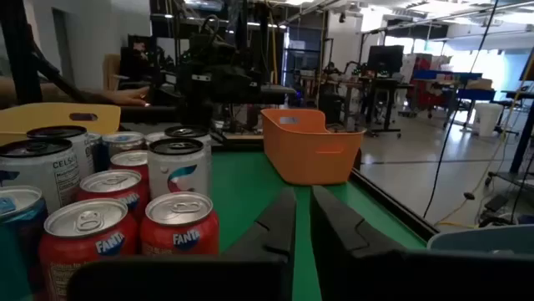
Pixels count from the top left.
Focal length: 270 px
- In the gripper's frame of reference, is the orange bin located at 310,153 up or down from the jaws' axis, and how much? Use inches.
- Move 5.2 inches down.
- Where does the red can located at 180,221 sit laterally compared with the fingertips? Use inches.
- Roughly 3.1 inches left.
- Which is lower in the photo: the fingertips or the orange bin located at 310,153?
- The fingertips are lower in the photo.
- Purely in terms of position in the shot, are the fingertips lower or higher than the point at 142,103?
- The fingertips are lower in the shot.
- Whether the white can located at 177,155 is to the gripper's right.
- No.
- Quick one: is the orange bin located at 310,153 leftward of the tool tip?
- No.
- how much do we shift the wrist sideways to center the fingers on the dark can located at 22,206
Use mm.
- Just about 200 millimeters left.
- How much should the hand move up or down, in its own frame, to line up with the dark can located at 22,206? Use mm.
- You'd move 55 millimeters down.
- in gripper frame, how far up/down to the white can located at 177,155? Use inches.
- The gripper should go 1.5 inches down.
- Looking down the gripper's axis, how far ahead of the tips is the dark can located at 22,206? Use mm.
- 82 millimeters along the approach axis.
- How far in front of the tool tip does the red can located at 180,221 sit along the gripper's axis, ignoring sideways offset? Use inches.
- I'd say 3.2 inches.
